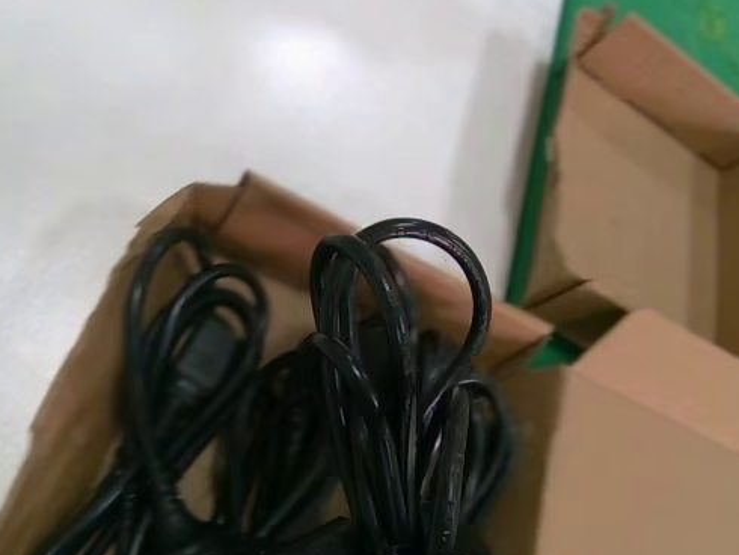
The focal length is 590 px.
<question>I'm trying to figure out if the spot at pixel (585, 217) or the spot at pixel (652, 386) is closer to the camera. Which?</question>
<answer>The spot at pixel (652, 386).</answer>
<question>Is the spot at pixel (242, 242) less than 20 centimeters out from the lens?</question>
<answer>No.</answer>
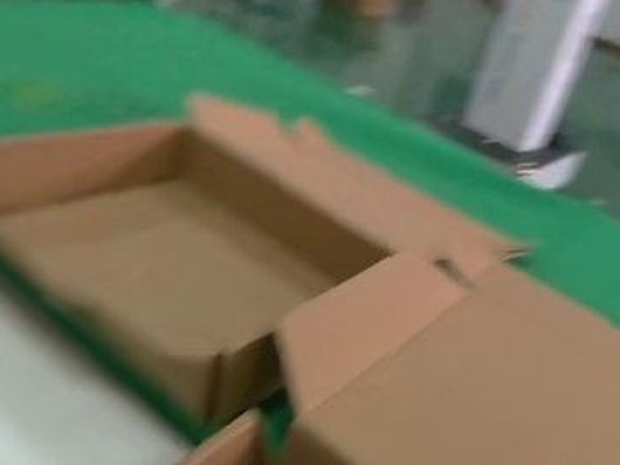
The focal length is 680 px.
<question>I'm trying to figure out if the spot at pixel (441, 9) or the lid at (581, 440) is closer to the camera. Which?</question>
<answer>The lid at (581, 440).</answer>
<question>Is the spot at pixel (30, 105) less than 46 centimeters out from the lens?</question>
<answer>No.</answer>
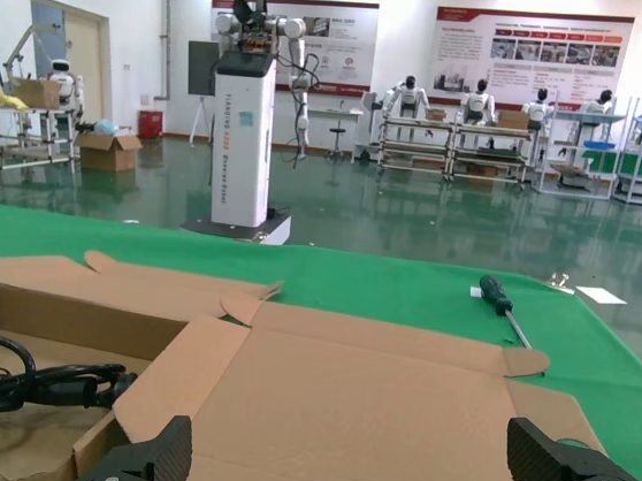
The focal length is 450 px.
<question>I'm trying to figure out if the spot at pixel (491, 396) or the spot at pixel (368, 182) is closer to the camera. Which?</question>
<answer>The spot at pixel (491, 396).</answer>
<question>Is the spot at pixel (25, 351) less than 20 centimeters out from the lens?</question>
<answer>No.</answer>
